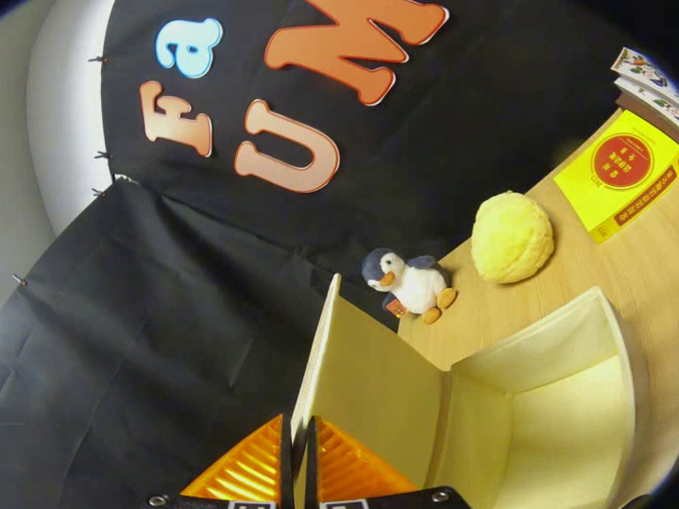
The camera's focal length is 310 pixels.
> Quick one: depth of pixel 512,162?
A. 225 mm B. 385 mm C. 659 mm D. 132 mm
C
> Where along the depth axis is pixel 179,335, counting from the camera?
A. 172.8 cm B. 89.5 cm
B
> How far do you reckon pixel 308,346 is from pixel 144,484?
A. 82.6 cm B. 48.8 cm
A
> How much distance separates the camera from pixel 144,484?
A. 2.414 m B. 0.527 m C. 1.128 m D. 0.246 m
B
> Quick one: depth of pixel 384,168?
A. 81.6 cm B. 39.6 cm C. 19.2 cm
A
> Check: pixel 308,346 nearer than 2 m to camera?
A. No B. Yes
B
